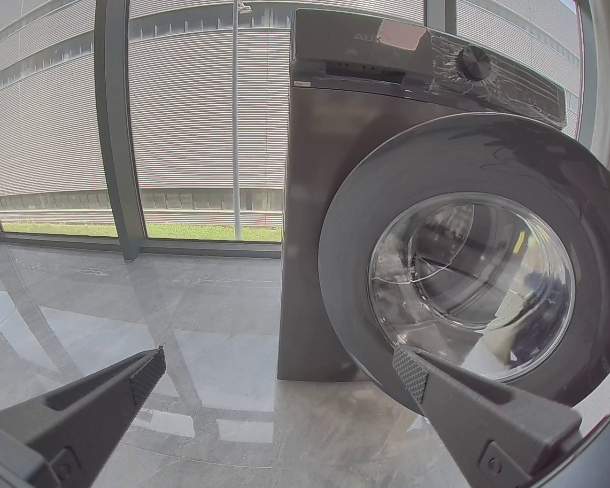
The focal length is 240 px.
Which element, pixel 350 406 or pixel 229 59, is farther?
pixel 229 59

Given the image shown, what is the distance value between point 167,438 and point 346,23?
35.79 inches

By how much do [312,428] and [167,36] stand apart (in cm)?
154.0

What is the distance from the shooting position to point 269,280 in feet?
3.60

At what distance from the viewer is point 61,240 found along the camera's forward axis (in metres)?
1.08

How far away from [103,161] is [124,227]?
1.112ft

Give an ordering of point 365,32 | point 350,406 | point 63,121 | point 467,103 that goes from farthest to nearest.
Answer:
point 63,121
point 350,406
point 467,103
point 365,32

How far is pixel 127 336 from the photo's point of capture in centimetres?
69.2

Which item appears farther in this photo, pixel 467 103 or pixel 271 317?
pixel 271 317

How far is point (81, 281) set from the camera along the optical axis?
2.896 feet

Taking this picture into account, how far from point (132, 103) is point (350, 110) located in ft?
3.72

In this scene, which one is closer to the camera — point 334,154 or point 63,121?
point 334,154

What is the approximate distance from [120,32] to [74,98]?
1.382ft

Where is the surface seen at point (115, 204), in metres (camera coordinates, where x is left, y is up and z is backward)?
(0.904, 0.181, -0.950)

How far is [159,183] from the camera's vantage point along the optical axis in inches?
42.72

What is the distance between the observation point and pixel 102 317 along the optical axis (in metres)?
0.74

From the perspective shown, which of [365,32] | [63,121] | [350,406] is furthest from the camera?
[63,121]

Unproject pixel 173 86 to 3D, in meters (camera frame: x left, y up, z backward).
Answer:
(0.581, 0.715, -0.870)

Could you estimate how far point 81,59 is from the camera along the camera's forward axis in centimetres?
67.9

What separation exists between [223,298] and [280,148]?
70.8 cm

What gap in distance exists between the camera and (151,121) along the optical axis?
0.93 meters

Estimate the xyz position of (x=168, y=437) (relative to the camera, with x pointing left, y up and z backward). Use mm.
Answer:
(318, -487, -454)

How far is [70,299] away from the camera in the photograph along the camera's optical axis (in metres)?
0.77
